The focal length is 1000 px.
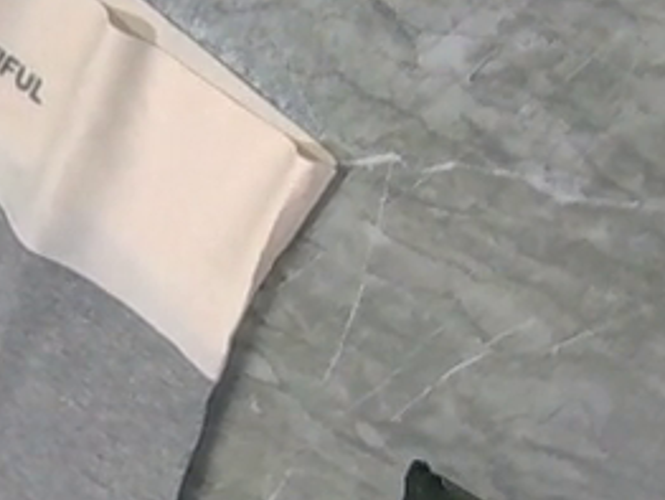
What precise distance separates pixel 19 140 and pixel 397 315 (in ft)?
0.419

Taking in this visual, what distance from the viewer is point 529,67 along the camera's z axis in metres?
0.263

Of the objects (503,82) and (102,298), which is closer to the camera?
(503,82)

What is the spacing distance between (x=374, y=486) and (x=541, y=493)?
0.048 metres

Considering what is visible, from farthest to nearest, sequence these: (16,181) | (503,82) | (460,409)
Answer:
(16,181), (460,409), (503,82)

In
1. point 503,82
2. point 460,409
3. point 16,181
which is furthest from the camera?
point 16,181

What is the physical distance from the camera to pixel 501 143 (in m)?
0.269

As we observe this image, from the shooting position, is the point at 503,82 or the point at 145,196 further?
the point at 145,196

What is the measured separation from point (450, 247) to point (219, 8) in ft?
0.297

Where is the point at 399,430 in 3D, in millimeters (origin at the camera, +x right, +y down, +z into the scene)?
(19, 53, 295)

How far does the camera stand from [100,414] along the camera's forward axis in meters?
0.319

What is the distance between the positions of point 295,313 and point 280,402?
0.029 meters

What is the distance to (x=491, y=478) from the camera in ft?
0.951

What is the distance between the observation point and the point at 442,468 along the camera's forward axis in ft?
0.963

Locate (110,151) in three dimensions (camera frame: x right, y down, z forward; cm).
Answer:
(-6.6, -3.0, 29.7)

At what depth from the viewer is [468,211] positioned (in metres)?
0.275

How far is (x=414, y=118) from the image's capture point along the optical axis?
0.273m

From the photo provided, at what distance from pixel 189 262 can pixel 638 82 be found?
12.8 centimetres

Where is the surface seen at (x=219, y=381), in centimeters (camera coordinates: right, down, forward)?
(-3.5, 4.1, 30.6)

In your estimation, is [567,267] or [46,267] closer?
[567,267]

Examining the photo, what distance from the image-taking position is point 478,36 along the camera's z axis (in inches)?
10.41

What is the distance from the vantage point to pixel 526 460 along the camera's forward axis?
286 millimetres
